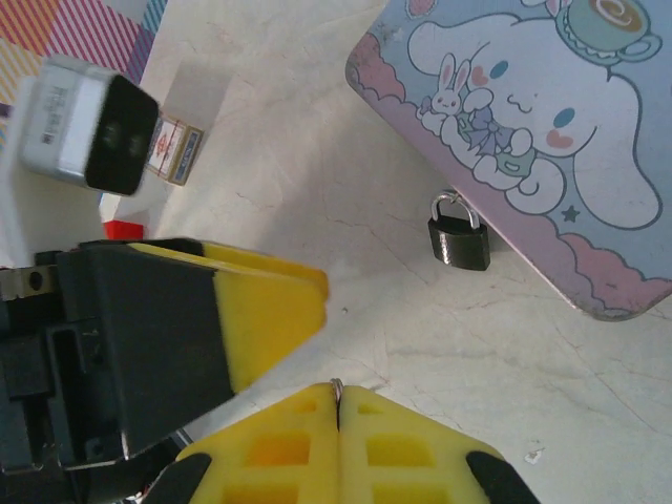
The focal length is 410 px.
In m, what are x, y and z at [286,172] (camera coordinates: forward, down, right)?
(0.332, -0.065, -0.036)

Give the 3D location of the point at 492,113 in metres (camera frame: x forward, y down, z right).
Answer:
(0.169, -0.057, 0.066)

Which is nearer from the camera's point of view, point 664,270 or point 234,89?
point 664,270

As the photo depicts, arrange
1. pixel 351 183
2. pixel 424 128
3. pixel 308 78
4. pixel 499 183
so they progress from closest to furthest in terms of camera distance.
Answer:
pixel 499 183 → pixel 424 128 → pixel 351 183 → pixel 308 78

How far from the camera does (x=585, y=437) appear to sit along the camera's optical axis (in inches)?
7.82

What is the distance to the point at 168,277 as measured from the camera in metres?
0.114

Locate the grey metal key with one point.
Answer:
(336, 387)

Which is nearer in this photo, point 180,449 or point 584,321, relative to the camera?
point 584,321

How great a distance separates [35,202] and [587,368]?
0.815 feet

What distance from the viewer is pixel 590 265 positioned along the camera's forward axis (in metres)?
0.143

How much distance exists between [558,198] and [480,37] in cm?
7.9

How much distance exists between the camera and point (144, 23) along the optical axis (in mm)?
530

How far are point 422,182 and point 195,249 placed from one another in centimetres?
15.6

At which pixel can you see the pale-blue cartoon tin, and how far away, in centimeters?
(525,126), 16.1 centimeters

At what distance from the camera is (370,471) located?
0.196 feet

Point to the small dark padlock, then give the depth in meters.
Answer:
(459,236), 0.217 meters

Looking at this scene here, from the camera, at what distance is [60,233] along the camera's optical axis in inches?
5.96

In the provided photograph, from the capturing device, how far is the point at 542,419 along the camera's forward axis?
0.210 metres

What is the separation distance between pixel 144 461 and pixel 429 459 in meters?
0.372

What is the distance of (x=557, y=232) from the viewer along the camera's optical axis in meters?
0.150
